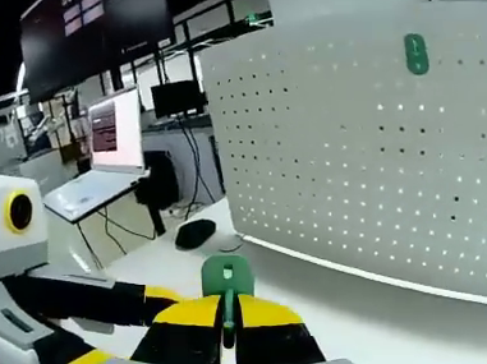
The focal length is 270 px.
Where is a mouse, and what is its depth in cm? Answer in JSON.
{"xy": [192, 233], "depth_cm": 57.4}
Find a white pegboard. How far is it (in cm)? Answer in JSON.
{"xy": [456, 178], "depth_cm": 22.2}
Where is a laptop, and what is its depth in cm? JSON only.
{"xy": [115, 148], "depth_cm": 77.5}
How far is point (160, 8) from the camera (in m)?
0.514
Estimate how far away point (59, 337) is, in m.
0.091
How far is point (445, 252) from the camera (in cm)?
25.1
